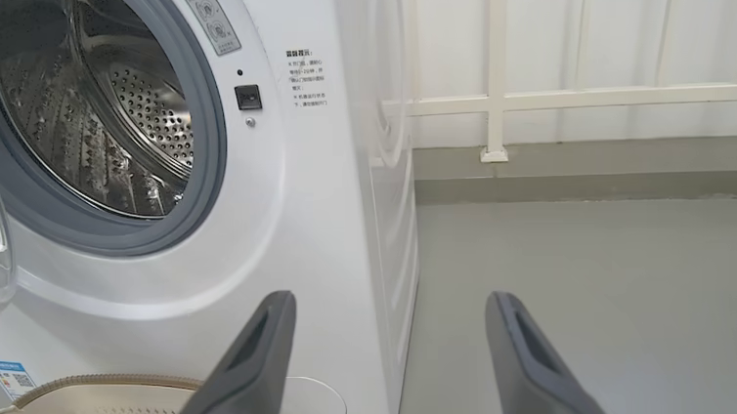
Measured from the camera, the white railing at pixel x=678, y=91 is 1.084 metres away.
In terms of distance to the camera, between the point at x=128, y=216 and the point at x=647, y=9 the larger belongs to the point at x=647, y=9.
The camera is separated from the point at x=540, y=66 by 1.141 metres.
The point at x=517, y=35 lies at roughly 1.115 metres from the camera.
The distance from the camera to the point at x=606, y=16 is 1.065 metres.
From the lens, the point at x=709, y=100 is about 1.077 metres away.
